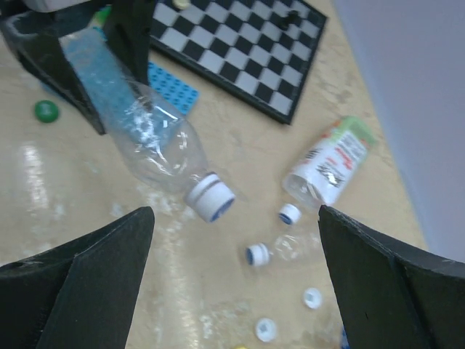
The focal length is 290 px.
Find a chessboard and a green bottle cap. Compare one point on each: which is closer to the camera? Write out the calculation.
Chessboard: at (236, 43), depth ≈ 51.9 cm
Green bottle cap: at (46, 109), depth ≈ 38.0 cm
Comparison: 38.0 < 51.9
Closer: green bottle cap
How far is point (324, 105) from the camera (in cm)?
58.6
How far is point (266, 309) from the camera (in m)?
0.43
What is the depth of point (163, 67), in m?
0.47
